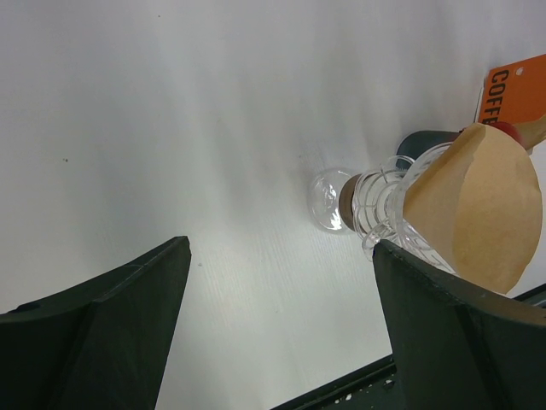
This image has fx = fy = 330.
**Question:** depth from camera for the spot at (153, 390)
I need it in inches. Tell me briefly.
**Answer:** The depth of the spot at (153, 390) is 4.4 in.

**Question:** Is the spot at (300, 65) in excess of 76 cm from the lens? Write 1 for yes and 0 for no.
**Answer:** 0

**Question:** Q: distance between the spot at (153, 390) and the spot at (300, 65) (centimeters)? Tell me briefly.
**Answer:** The 3D distance between the spot at (153, 390) and the spot at (300, 65) comes to 40.9 cm.

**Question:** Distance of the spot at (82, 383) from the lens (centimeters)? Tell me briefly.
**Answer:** Seen from the camera, the spot at (82, 383) lies at a depth of 7.3 cm.

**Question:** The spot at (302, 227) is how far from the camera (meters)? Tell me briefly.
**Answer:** The depth of the spot at (302, 227) is 0.442 m.

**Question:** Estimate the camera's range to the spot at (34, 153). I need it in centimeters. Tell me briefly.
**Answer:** The estimated depth of the spot at (34, 153) from the camera is 35.9 cm.

